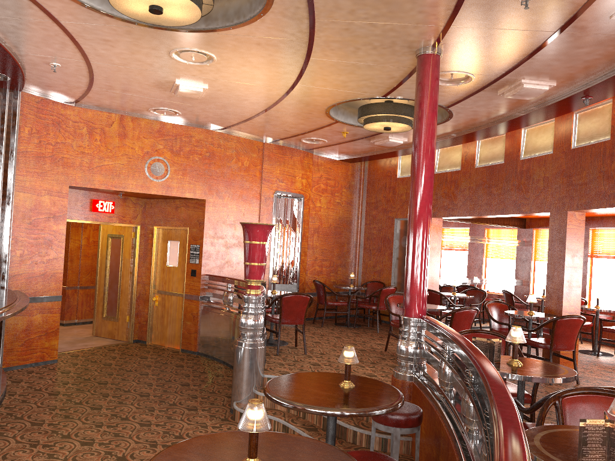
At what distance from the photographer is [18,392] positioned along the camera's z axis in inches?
233

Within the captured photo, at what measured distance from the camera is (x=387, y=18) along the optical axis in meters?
4.12

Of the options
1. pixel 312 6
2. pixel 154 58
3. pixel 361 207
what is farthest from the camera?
pixel 361 207

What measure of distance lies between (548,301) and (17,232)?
272 inches

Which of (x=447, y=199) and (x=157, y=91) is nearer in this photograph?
(x=157, y=91)

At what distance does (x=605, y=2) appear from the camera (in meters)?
3.65

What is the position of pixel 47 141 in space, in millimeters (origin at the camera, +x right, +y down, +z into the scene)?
(-3461, -1284, 7079)

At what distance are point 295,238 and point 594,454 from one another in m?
8.10

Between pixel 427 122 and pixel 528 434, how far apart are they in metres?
3.07

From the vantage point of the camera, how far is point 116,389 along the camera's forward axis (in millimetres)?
6230

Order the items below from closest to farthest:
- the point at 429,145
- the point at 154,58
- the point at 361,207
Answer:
the point at 429,145 < the point at 154,58 < the point at 361,207

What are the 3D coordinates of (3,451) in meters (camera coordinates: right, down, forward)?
(-2.47, 1.74, 4.32)

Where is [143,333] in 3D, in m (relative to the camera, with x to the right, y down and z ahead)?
(-2.78, 1.62, 9.02)

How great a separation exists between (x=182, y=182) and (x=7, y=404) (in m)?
3.92

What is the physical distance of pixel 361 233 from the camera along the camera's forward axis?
11.1m

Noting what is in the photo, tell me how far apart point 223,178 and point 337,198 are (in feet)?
9.21

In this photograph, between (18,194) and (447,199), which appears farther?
(447,199)

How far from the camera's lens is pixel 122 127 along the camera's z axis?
304 inches

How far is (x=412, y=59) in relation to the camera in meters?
4.95

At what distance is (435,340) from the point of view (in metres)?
4.18

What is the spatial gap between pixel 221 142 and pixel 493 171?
4.31m

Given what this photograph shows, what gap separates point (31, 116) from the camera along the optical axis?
6884mm

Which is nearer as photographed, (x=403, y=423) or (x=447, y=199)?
(x=403, y=423)
